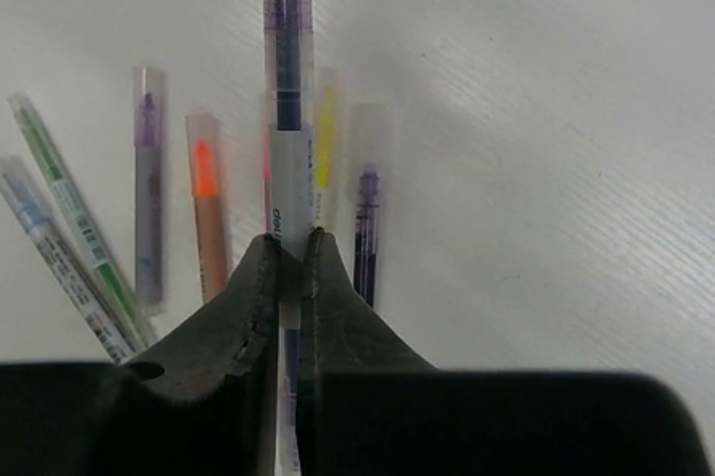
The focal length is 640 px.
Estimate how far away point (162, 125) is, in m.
0.307
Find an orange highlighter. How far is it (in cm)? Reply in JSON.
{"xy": [204, 128], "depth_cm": 29.8}
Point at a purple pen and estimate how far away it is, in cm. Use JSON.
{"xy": [149, 79], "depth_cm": 30.9}
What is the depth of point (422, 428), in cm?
3.3
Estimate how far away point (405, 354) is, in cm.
8.2
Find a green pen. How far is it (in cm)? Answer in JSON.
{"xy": [42, 146], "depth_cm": 32.0}
